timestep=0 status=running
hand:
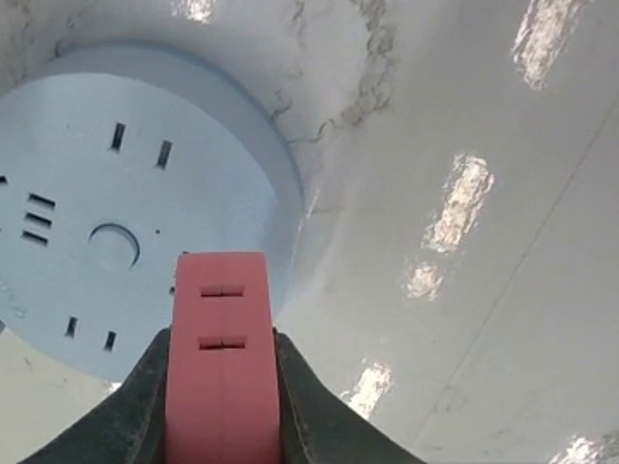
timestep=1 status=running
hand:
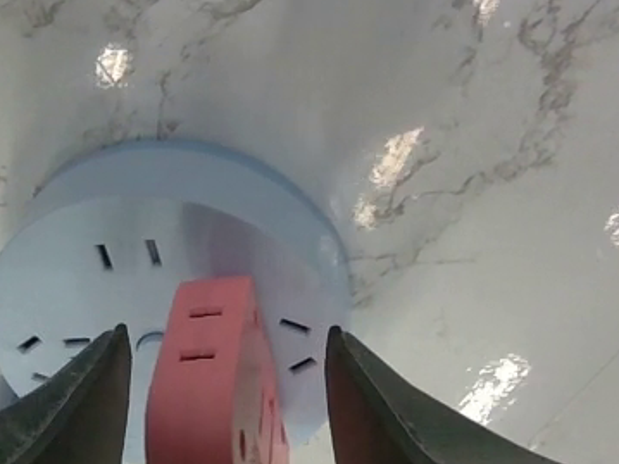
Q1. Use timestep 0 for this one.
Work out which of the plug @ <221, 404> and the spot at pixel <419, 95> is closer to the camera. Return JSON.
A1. {"value": "plug @ <221, 404>"}

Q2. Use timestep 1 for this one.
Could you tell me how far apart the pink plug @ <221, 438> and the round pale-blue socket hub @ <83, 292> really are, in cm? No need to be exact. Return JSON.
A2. {"value_cm": 7}

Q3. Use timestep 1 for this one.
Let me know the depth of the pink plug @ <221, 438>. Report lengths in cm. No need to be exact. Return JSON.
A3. {"value_cm": 12}

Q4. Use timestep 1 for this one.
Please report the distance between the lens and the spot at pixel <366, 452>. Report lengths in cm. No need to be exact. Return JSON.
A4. {"value_cm": 10}

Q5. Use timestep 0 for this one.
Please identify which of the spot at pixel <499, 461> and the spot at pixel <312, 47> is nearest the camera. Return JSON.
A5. {"value": "spot at pixel <312, 47>"}

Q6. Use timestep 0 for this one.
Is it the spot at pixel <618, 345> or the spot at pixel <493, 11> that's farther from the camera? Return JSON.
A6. {"value": "spot at pixel <618, 345>"}

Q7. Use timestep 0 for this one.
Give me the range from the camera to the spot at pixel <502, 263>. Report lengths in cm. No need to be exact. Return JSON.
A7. {"value_cm": 20}

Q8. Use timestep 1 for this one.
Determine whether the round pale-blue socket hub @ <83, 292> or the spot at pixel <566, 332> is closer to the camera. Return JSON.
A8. {"value": "round pale-blue socket hub @ <83, 292>"}

